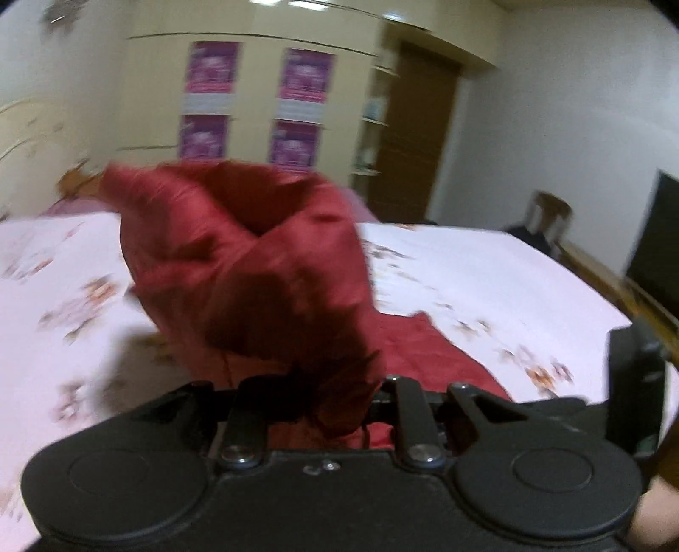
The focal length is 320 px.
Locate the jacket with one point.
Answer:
[246,263]

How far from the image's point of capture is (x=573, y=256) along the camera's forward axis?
154.7 centimetres

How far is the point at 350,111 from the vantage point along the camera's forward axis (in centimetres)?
234.2

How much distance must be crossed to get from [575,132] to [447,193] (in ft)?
5.987

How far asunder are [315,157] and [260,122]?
1.826 ft

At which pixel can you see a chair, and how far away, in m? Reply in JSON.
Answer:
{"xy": [548, 221], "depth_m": 1.990}

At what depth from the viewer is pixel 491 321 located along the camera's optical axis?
540 mm

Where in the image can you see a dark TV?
(658, 238)

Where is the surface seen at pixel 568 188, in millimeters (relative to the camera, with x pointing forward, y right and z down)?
(1913, 1860, -771)

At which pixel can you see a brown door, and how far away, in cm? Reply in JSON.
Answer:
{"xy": [416, 136], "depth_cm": 304.1}

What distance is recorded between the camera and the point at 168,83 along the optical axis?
181.6 cm

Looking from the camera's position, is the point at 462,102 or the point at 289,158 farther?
the point at 462,102

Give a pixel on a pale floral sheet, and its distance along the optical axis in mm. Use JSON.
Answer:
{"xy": [488, 272], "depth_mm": 731}

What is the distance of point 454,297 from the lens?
600 millimetres

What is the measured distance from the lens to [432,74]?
268.0cm

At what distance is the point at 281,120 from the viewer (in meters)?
2.246

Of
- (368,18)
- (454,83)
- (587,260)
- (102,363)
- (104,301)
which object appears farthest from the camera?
(454,83)

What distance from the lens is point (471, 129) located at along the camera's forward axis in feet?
9.609

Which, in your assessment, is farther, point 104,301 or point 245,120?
point 245,120

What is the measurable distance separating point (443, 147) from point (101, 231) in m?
3.481

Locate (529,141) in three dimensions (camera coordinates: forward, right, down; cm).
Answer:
(222.0, 174.9, -129.6)

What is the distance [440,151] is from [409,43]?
1.280 metres
